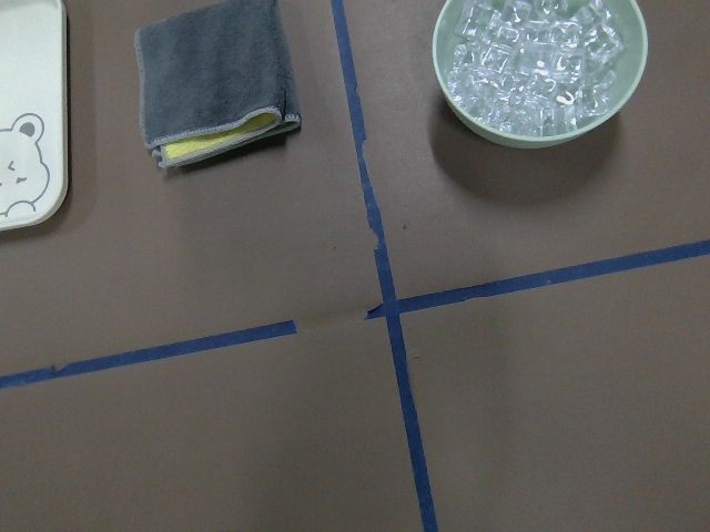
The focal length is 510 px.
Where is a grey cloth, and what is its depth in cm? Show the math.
Location: (215, 61)
Endpoints: (141, 98), (290, 61)
Apparent span = √((290 − 141)² + (98 − 61)²) = 154 px
Physical span ≈ 12.4 cm
Depth = focal length × physical span / apparent span = 510 × 12.4 / 154 = 41.1 cm
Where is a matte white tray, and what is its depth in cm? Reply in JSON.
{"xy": [33, 24], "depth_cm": 45.4}
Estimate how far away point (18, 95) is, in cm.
44.4
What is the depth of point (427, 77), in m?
0.399
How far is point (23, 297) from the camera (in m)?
0.413
